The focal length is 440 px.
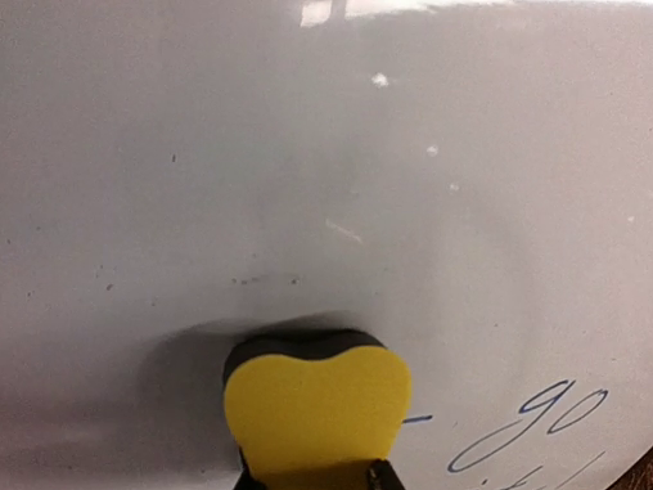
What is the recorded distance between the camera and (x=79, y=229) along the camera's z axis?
0.242 feet

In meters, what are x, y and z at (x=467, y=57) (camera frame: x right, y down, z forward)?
(0.025, -0.033, 0.071)

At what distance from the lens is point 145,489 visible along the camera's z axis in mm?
124

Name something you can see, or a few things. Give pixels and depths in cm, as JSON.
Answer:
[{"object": "eraser", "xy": [318, 419], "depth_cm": 8.2}, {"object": "whiteboard", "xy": [293, 142], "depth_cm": 7.4}]

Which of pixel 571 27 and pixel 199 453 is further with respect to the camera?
pixel 199 453

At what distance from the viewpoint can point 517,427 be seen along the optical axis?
0.477 feet

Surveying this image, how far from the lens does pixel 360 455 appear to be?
0.085 m

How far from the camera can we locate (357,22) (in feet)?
0.211

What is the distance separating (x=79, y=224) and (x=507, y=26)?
0.283ft

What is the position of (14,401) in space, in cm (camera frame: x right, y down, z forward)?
(-8.5, 4.3, 9.5)

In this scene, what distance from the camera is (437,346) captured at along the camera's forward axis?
4.29 inches

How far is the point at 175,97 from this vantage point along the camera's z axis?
0.065 meters

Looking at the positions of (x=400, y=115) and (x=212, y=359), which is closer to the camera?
(x=400, y=115)

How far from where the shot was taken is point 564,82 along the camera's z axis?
7.6cm

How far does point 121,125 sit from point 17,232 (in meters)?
0.032

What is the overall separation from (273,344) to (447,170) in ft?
0.164

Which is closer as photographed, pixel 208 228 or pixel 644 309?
pixel 208 228

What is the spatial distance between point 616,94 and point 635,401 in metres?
0.161
